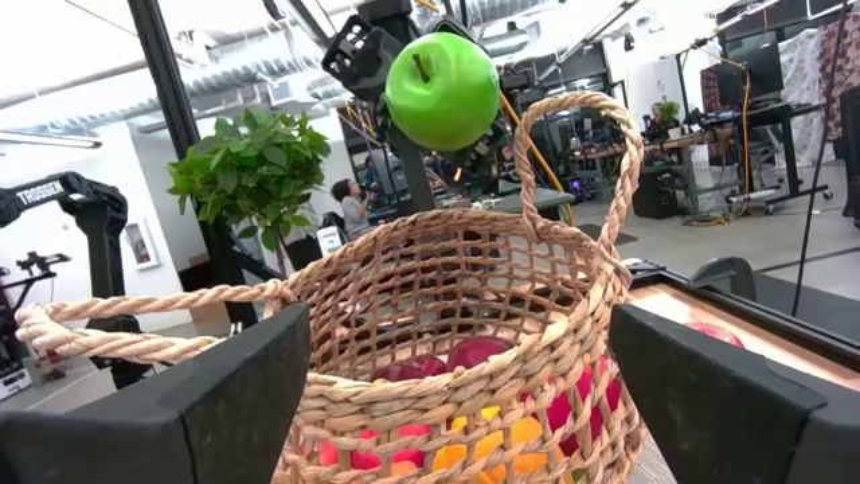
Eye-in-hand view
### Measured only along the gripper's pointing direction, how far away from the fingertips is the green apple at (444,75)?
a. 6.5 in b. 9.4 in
b

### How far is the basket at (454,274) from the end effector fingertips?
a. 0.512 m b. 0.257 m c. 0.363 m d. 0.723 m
c

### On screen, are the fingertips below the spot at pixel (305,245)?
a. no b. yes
b

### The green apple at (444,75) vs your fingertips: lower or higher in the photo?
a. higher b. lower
a

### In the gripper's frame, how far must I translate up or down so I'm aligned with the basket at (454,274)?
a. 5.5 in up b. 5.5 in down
b

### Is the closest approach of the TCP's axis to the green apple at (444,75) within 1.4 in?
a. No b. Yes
a

